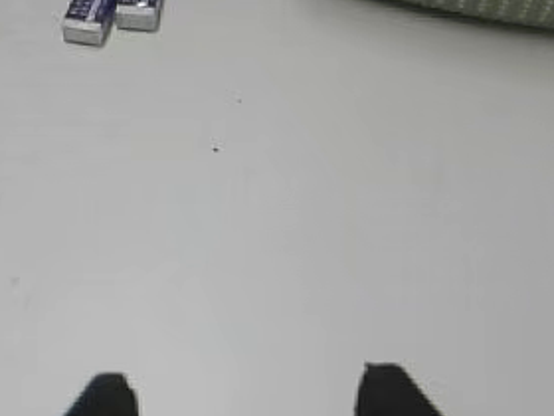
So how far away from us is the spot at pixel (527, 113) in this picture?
47 cm
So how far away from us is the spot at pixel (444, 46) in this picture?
50 cm
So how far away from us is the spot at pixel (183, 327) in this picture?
39 cm
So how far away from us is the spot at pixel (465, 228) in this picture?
43 cm
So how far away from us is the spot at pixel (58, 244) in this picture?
41 cm
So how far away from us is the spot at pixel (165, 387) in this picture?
37 cm
